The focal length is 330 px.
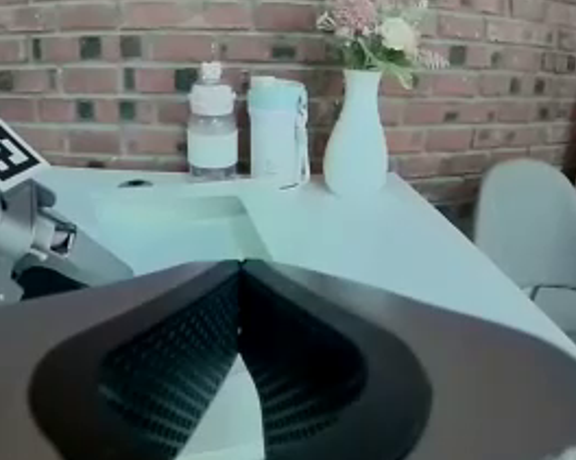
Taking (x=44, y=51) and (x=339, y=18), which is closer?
(x=339, y=18)

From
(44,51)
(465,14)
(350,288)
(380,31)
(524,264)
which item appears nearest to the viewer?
(350,288)

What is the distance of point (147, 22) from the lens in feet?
1.449

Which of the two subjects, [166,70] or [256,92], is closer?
[256,92]

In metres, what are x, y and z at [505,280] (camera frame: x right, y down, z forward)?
(0.251, 0.073, 0.378)

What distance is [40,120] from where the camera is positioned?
0.502 m

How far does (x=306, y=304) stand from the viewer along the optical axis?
9.1cm

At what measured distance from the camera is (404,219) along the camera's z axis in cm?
48.4

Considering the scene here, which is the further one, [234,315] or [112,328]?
[234,315]

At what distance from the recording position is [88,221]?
0.415 metres

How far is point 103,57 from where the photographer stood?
0.461 m

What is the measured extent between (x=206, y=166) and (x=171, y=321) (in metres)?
0.429

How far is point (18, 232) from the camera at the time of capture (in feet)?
0.589

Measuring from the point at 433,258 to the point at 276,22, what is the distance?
435 millimetres

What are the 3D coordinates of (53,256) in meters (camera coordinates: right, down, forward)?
(-0.164, 0.030, 0.211)

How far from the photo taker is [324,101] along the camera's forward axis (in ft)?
1.874

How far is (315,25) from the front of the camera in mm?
492

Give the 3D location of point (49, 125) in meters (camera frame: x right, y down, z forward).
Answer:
(-0.455, -0.167, 0.510)

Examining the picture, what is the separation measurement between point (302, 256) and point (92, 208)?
304 millimetres

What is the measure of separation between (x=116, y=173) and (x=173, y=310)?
0.562 meters

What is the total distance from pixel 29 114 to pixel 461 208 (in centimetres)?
95.4

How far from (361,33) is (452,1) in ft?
1.020

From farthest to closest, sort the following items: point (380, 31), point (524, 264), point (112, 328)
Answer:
1. point (524, 264)
2. point (380, 31)
3. point (112, 328)
